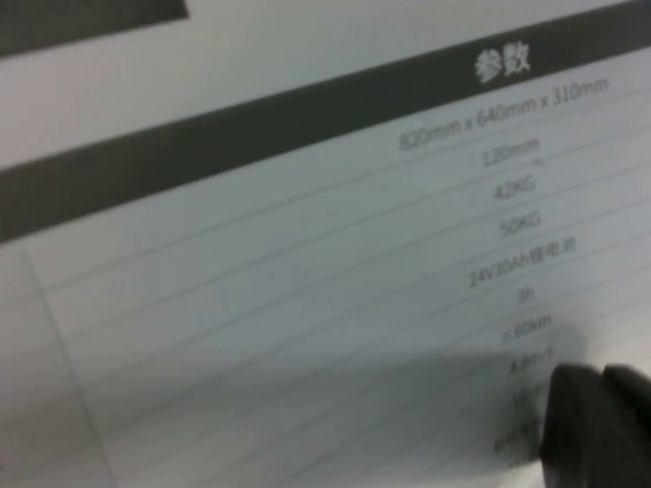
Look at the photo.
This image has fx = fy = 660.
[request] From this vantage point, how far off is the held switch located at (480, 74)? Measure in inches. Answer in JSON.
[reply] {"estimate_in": null}
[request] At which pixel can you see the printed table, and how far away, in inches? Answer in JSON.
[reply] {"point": [313, 252], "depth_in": 3.8}
